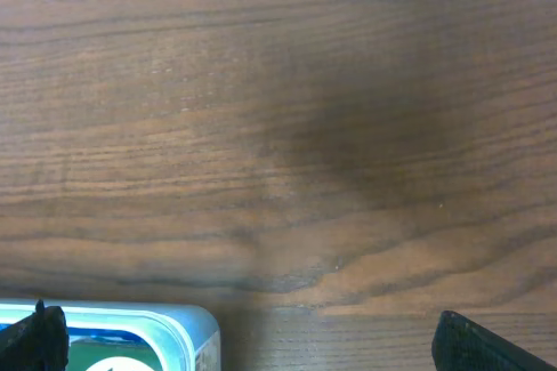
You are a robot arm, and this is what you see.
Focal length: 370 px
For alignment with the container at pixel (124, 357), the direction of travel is left.
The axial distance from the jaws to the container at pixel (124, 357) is 5.4 cm.
